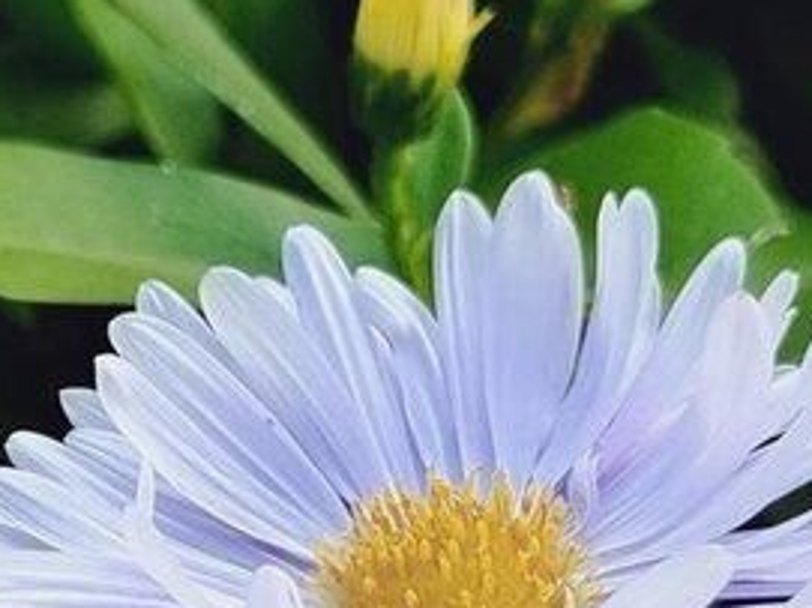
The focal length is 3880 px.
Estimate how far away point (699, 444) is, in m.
0.157
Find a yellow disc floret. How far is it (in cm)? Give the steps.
Position in the image: (459, 576)
Edge pixels: (319, 570), (591, 579)
Size in the image = sqrt((591 - 319)^2 + (579 - 570)^2) = 272 px
Real size ≈ 1.1 cm
Depth = focal length * real size / size in the image = 3880 * 1.1 / 272 = 15.7 cm
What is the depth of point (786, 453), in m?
0.155
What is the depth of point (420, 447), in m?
0.166
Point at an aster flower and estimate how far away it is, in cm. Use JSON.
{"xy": [459, 543], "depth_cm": 16.2}
